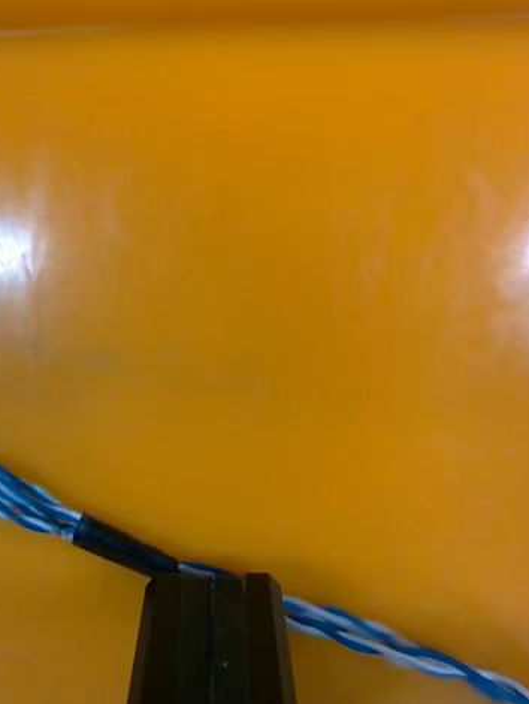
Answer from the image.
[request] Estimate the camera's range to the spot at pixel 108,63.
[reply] 10.5 centimetres
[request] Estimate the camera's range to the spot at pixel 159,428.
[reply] 11.1 centimetres
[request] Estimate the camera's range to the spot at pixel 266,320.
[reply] 11.0 centimetres
